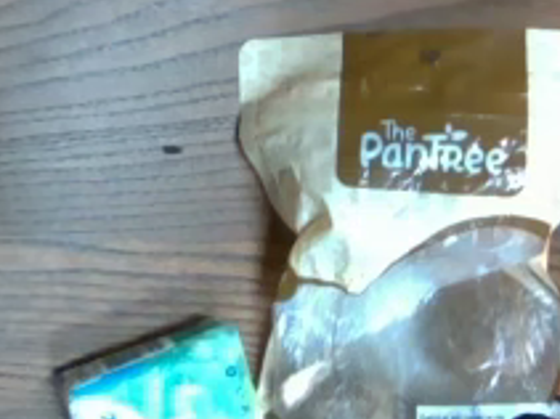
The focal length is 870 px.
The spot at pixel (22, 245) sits 350 millimetres from the camera.
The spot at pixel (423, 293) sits 376 millimetres from the camera.
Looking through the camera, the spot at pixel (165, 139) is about 369 millimetres away.
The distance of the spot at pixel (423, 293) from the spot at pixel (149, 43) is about 152 millimetres.
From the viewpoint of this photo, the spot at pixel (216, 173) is 380 millimetres away.
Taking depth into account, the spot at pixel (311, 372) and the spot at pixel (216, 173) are 94 millimetres apart.
